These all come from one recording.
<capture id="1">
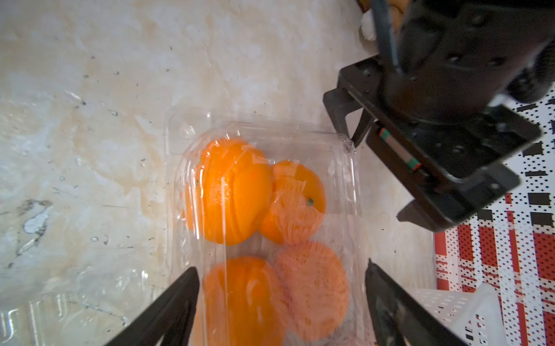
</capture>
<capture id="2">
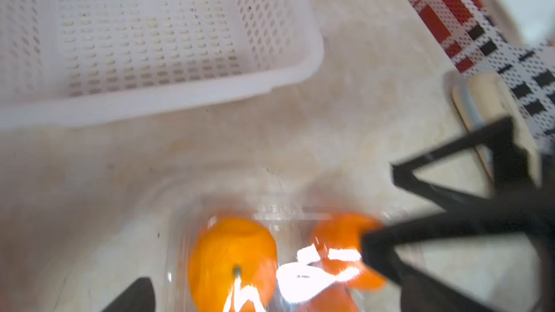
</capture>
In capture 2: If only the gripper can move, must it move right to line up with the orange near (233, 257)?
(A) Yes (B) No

B

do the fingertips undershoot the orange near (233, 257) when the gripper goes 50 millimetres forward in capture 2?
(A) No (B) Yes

B

